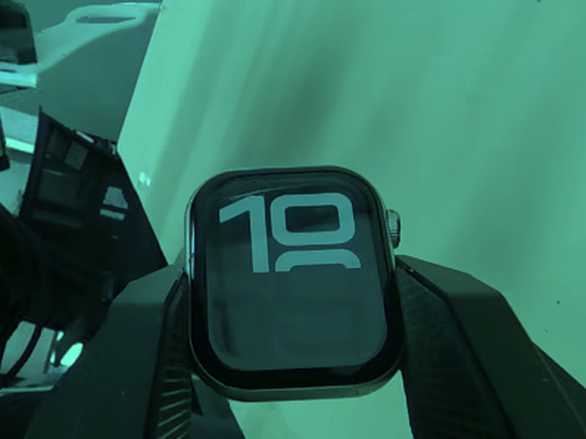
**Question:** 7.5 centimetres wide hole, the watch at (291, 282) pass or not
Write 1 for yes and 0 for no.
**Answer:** 1

